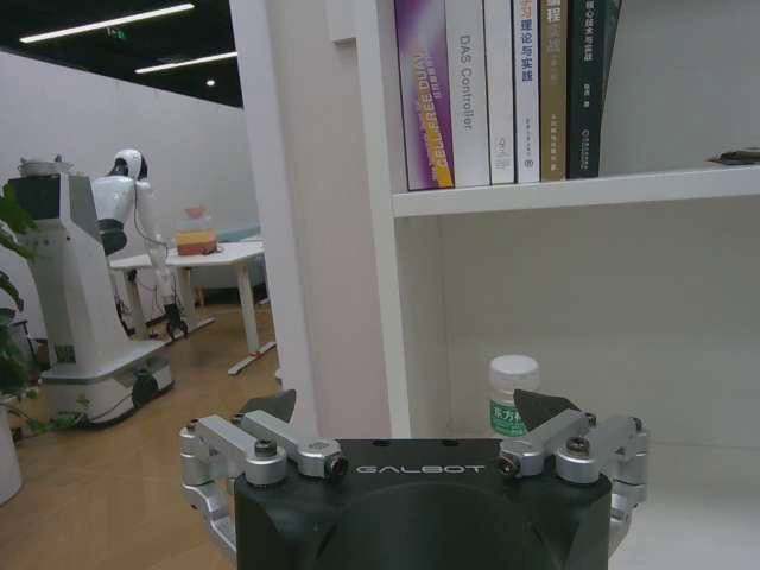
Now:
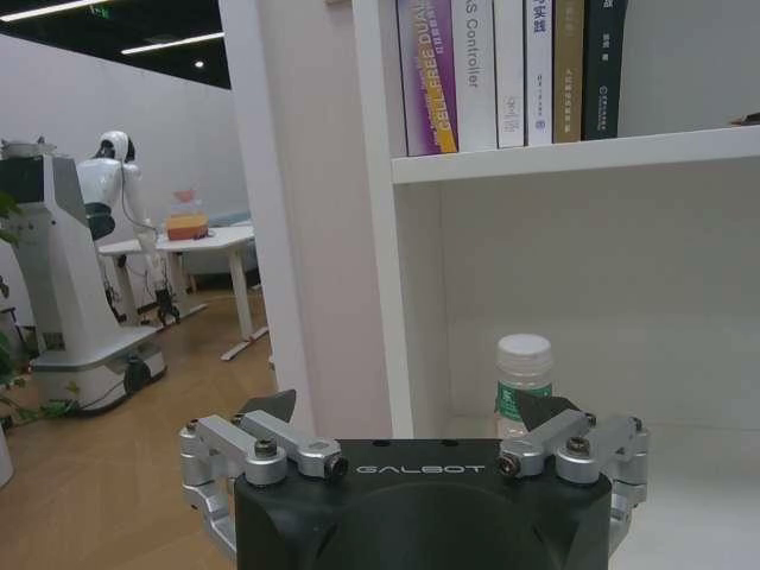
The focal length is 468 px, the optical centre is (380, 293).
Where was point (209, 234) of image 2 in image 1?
[218, 249]
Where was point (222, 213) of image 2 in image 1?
[231, 228]
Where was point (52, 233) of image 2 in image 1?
[67, 248]
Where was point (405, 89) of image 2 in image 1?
[406, 129]
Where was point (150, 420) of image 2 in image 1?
[157, 434]
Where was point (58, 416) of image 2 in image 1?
[67, 428]
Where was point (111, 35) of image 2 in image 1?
[126, 54]
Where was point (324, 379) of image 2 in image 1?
[329, 394]
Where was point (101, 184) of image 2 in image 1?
[114, 201]
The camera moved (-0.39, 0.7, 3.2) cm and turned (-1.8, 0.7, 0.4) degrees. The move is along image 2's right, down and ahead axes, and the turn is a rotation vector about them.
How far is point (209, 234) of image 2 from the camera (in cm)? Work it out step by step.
Match in image 1: (218, 249)
Lens distortion: small
With the camera's turn undone = (218, 249) rotated by (1.8, -0.7, -0.4) degrees = (211, 235)
Disparity in x = 211 - 209 = 2 px, too small to triangulate
Depth by eye ≈ 314.5 cm
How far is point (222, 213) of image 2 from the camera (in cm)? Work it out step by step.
Match in image 1: (231, 228)
Lens distortion: small
With the camera's turn undone = (231, 228) rotated by (1.8, -0.7, -0.4) degrees = (223, 214)
Disparity in x = 223 - 222 = 1 px, too small to triangulate
Depth by eye ≈ 482.3 cm
